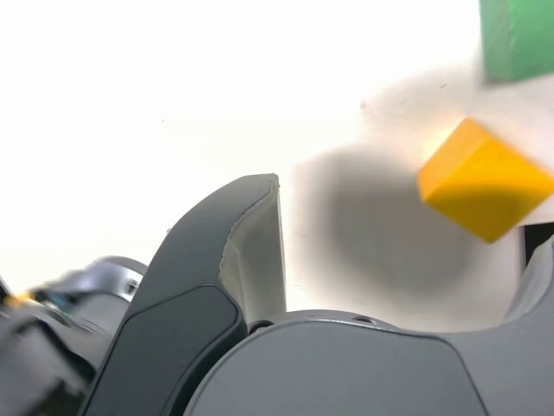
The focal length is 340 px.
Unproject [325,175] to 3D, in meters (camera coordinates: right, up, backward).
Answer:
(0.032, 0.021, -0.212)

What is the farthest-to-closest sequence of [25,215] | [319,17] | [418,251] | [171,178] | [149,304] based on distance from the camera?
1. [25,215]
2. [171,178]
3. [418,251]
4. [319,17]
5. [149,304]

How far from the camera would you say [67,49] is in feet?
0.727

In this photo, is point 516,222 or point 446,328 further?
point 446,328

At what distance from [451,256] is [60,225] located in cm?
31.3

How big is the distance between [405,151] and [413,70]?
0.043 metres

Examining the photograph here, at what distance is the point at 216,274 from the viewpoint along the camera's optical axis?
7.7 cm

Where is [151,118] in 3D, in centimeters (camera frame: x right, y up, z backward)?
(-8.3, 6.1, -22.7)

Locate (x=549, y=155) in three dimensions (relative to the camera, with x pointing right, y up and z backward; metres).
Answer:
(0.143, 0.028, -0.175)

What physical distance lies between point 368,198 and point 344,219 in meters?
0.021

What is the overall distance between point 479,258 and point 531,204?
0.069m

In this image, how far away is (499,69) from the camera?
0.146 meters

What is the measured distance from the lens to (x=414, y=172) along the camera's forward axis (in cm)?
19.7

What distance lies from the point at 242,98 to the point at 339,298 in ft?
0.512

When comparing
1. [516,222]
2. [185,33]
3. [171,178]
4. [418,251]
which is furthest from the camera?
[171,178]

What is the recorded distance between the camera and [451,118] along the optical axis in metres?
0.179

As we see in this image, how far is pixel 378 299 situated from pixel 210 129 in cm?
16.5

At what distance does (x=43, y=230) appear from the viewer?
0.999 ft

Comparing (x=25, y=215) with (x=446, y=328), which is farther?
(x=25, y=215)

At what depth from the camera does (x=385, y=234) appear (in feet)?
0.715

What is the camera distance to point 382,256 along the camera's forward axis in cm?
22.6

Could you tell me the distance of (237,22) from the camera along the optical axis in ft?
0.614

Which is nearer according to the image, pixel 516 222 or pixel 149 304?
pixel 149 304
